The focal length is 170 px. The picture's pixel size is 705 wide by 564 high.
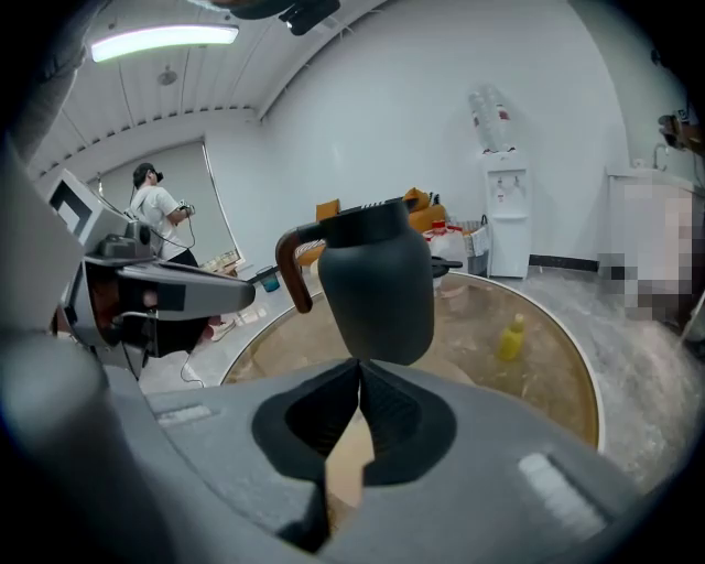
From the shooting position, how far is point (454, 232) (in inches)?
27.57

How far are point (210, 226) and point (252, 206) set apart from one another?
735mm

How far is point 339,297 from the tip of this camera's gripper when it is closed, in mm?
64

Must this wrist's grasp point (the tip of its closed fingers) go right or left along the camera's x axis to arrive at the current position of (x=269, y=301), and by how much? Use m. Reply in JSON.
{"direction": "left", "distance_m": 0.955}

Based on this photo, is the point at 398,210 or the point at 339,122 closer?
the point at 398,210

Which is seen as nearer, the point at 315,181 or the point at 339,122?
the point at 339,122

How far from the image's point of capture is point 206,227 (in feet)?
6.417

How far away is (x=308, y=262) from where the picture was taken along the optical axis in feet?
6.053

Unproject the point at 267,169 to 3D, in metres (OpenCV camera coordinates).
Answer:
(-1.536, -1.855, 2.373)

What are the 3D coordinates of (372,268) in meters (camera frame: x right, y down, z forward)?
(0.014, -0.007, 0.138)

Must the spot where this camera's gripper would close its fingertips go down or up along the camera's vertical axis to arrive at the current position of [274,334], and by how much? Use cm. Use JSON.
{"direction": "down", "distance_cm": 9.3}

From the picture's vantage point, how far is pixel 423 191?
4.460 feet

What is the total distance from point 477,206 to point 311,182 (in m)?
2.112

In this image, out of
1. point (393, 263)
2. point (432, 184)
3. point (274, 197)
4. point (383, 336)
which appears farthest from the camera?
point (274, 197)

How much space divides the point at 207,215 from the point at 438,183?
10.014ft

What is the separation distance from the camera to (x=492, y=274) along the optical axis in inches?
39.81

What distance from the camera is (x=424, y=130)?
1077mm

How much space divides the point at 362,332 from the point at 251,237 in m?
2.932

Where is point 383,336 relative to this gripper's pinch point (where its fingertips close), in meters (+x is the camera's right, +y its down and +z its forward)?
(0.036, 0.010, 0.060)

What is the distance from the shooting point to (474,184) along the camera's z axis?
1.060 metres

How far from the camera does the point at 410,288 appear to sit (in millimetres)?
148

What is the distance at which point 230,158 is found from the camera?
192.8cm

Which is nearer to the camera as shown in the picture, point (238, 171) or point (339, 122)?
point (339, 122)

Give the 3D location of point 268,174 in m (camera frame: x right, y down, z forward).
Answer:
(-1.517, -1.759, 2.408)

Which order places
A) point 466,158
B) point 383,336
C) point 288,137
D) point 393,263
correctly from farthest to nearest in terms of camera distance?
point 288,137 > point 466,158 > point 383,336 > point 393,263

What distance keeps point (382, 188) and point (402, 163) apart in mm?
330

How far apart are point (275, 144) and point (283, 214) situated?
1.263 meters
